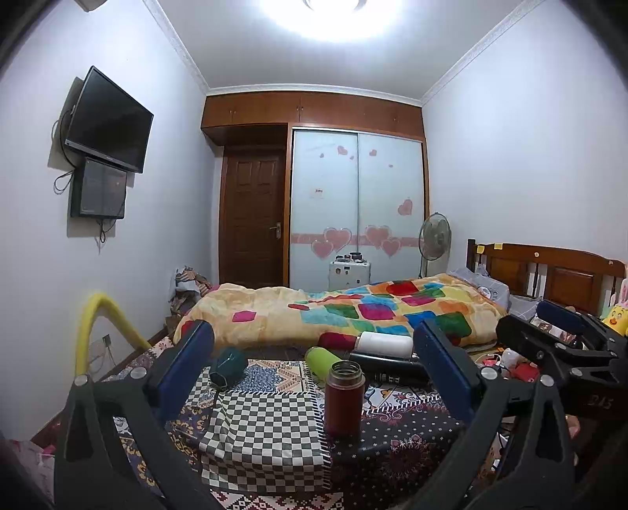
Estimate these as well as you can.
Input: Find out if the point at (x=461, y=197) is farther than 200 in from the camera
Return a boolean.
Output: False
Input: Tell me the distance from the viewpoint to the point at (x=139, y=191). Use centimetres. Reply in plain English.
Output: In this image, the depth of the point at (x=139, y=191) is roughly 131.0 cm.
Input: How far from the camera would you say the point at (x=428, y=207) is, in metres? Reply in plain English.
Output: The camera is separated from the point at (x=428, y=207) by 2.431 m.
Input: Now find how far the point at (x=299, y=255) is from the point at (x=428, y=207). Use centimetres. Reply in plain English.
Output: The estimated distance from the point at (x=299, y=255) to the point at (x=428, y=207) is 150.4 cm.
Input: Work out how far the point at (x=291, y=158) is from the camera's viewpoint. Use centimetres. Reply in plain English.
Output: Relative to the camera, the point at (x=291, y=158) sits at a depth of 233.0 cm.
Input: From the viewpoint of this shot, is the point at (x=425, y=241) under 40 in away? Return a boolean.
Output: False
